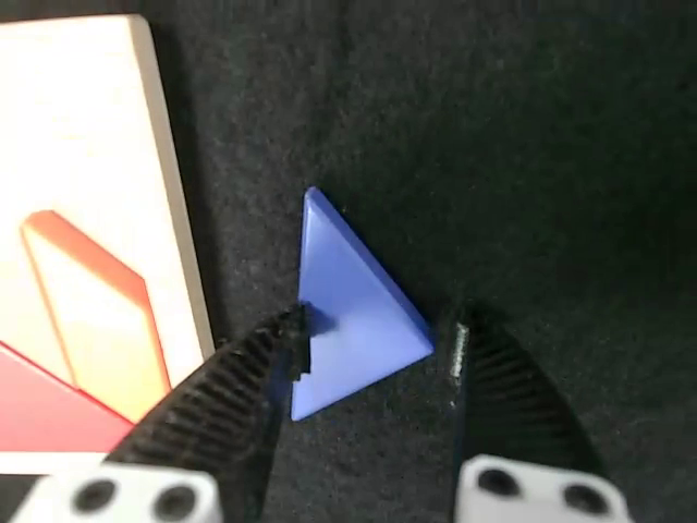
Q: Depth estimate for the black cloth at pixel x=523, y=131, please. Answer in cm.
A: Approximately 10.4 cm
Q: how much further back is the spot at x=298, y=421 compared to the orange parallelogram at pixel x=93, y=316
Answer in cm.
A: Approximately 2.2 cm
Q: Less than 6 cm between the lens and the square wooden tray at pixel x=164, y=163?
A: No
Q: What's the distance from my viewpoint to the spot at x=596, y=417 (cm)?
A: Approximately 13.6 cm
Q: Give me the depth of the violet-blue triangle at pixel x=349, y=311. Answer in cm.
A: Approximately 11.9 cm
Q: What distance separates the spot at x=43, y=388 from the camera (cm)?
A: Approximately 13.3 cm
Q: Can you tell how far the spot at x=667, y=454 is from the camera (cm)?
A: Approximately 14.1 cm
